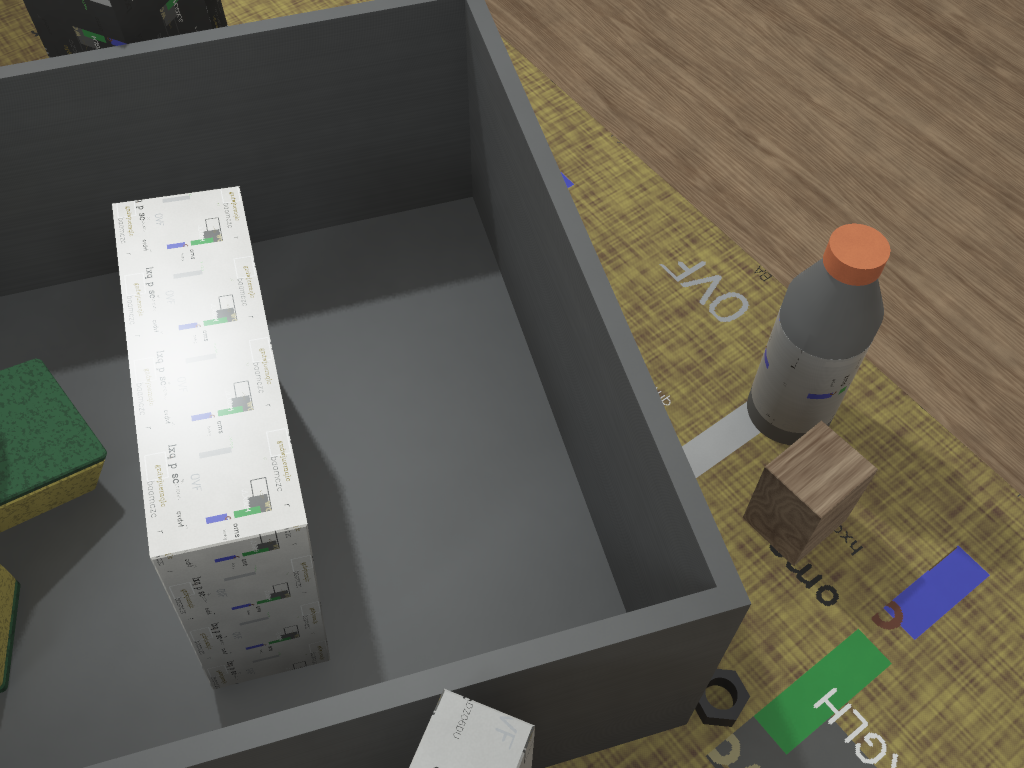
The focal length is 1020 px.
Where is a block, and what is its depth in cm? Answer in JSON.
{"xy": [808, 492], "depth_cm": 53.9}
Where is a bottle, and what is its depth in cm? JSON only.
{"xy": [820, 336], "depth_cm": 53.8}
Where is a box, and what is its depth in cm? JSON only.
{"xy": [215, 439], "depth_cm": 43.7}
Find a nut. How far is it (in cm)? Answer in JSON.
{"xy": [737, 696], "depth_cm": 53.0}
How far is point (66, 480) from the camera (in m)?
0.568
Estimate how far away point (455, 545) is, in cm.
58.6
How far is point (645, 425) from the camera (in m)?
0.440
